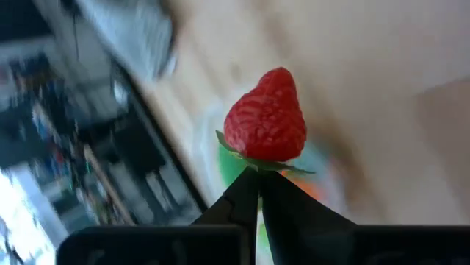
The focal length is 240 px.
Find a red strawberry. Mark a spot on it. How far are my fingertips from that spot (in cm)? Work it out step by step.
Where the fingertips would meet: pixel (259, 176), depth ≈ 11.0 cm
Red strawberry: pixel (265, 129), depth ≈ 9.0 cm
Forward = object depth - fingertip depth = 9.0 - 11.0 = -2.0 cm
Right of the fingertips ≈ 0.1 cm
Down from the fingertips ≈ -2.1 cm
Total distance = √(forward² + right² + down²) = √((-2.0)² + 0.1² + (-2.1)²) = 2.9 cm
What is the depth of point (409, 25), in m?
0.142
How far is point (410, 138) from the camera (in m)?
0.167
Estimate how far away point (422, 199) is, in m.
0.178
